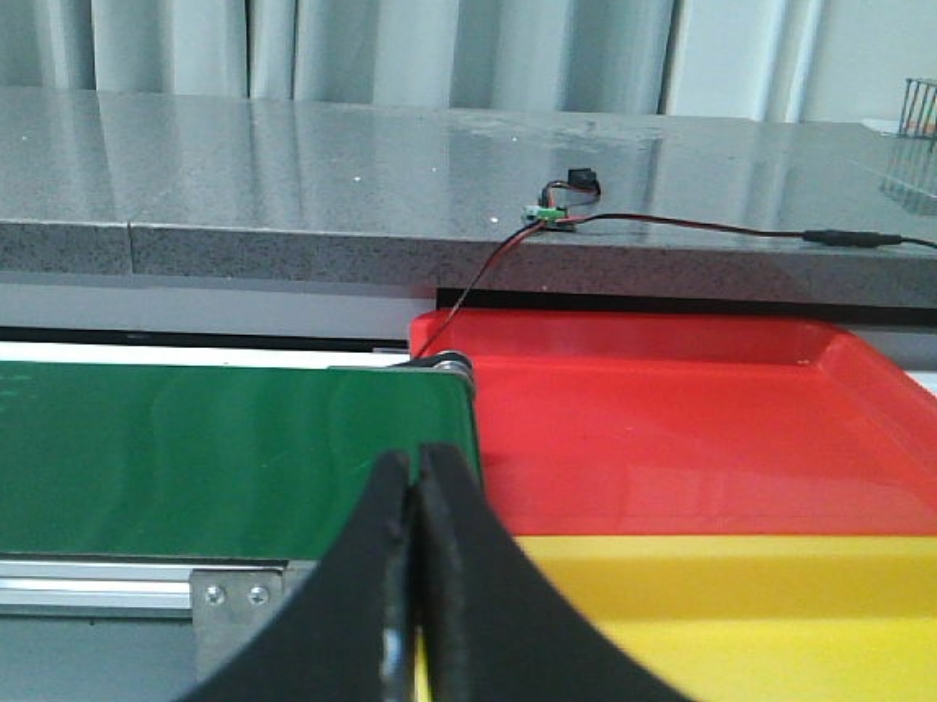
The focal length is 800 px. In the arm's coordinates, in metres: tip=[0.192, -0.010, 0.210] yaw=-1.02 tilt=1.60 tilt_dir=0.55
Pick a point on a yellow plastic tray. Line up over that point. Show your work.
Yellow plastic tray: pixel (743, 619)
Spot straight below the gripper: below the image
Gap right in the image ≈ 0.147 m
Gap up in the image ≈ 0.193 m
Image right, in the arm's axes = (cos(yaw), sin(yaw)) = (cos(-1.02), sin(-1.02)) = (0.523, -0.852)
Image up, in the arm's axes = (-sin(yaw), cos(yaw)) = (0.852, 0.523)
Move = gap right × image right + gap up × image up = 0.147 × (0.523, -0.852) + 0.193 × (0.852, 0.523) = (0.241, -0.024) m
Target = tip + move = (0.192, -0.010) + (0.241, -0.024) = (0.433, -0.034) m
Length of the move = √(0.241² + (-0.024)²) = 0.242 m
Already lined up (within 0.02 m)? 0.242 ≥ 0.02, so no
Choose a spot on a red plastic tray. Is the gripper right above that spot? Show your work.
Red plastic tray: pixel (627, 423)
Spot straight below the gripper: below the image
Gap right in the image ≈ 0.138 m
Gap up in the image ≈ 0.366 m
Image right, in the arm's axes = (cos(yaw), sin(yaw)) = (cos(-1.02), sin(-1.02)) = (0.523, -0.852)
Image up, in the arm's axes = (-sin(yaw), cos(yaw)) = (0.852, 0.523)
Move = gap right × image right + gap up × image up = 0.138 × (0.523, -0.852) + 0.366 × (0.852, 0.523) = (0.384, 0.074) m
Target = tip + move = (0.192, -0.010) + (0.384, 0.074) = (0.576, 0.064) m
Length of the move = √(0.384² + 0.074²) = 0.391 m
Lined up (within 0.02 m)? 0.391 ≥ 0.02, so no
